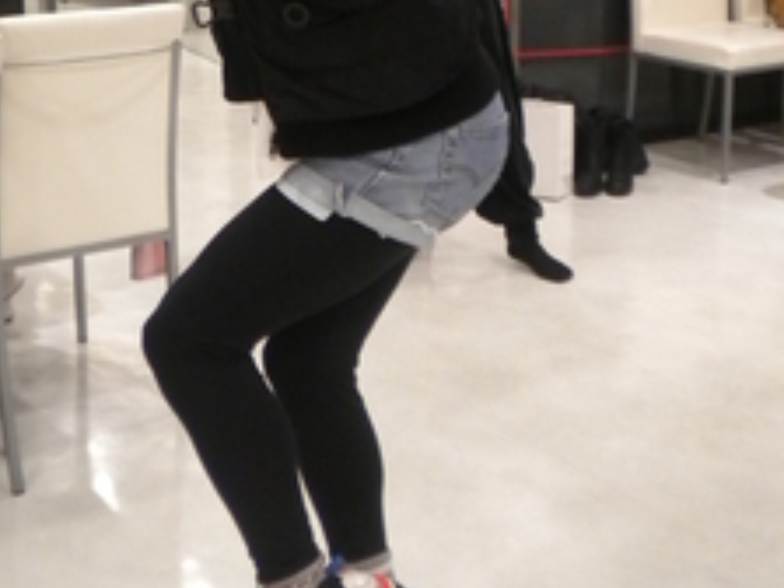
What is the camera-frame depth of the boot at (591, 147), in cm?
485.7
